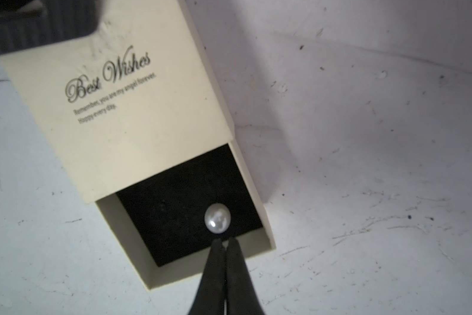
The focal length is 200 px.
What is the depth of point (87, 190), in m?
0.098
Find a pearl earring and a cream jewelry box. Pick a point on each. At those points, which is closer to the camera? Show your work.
Pearl earring: at (217, 219), depth ~ 11.0 cm
Cream jewelry box: at (126, 86), depth ~ 8.5 cm
Depths: 8.5 < 11.0
Closer to the camera: cream jewelry box
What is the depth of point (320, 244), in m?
0.137
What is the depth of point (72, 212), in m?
0.140
